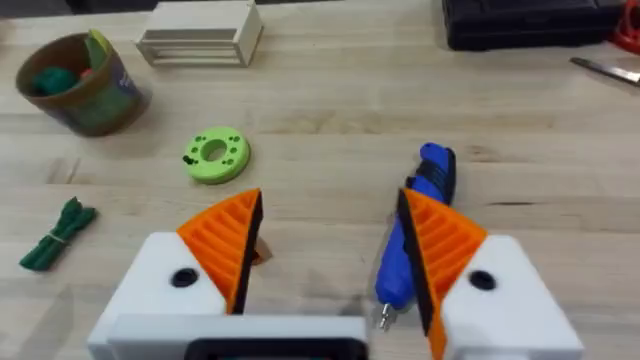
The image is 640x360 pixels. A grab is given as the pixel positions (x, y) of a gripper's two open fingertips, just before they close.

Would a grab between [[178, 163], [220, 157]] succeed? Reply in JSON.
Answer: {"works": true}

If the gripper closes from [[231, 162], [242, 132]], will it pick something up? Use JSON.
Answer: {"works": false, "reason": "finger_hits_object"}

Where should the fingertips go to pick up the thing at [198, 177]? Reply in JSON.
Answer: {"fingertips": [[186, 176], [249, 169]]}

